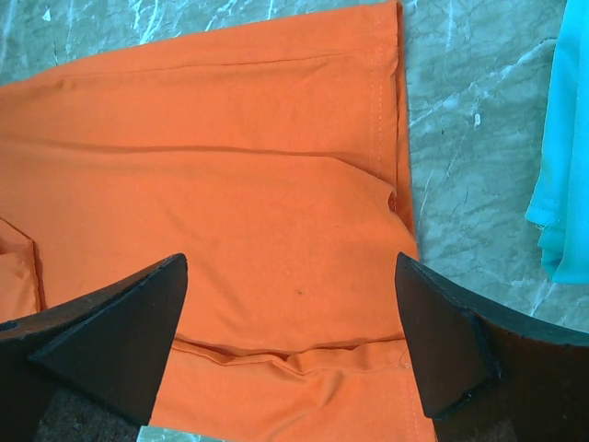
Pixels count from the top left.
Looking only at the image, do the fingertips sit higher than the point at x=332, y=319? yes
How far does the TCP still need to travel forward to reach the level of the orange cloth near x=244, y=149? 134 mm
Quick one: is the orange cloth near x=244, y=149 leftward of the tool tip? yes
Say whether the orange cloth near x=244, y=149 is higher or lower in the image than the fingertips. higher
